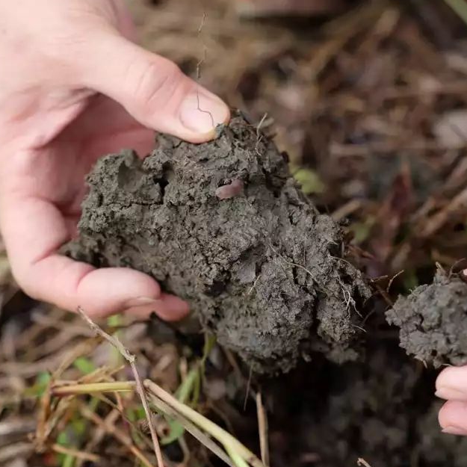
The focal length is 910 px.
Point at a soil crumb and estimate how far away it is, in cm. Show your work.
Position in the image: (229, 243)
Edge pixels: (100, 161), (359, 330)
Size in pixels = √((359 − 100)² + (330 − 161)²) = 309 px
Real size ≈ 9.8 cm
Distance from the camera = focal length × real size ÷ size in pixels = 910 × 9.8 ÷ 309 = 28.9 cm
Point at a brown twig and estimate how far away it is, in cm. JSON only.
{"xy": [263, 436], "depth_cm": 31.8}
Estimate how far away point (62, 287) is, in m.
0.318
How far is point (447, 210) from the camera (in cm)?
36.6
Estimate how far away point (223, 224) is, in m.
0.286
